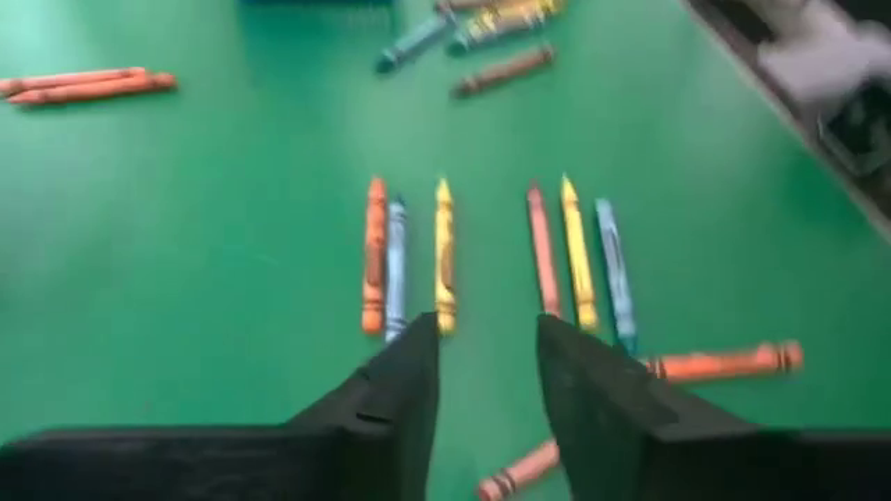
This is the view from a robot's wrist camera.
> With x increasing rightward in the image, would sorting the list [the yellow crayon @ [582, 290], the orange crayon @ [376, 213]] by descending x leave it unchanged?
yes
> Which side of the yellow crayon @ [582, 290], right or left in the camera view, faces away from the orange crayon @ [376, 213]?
right
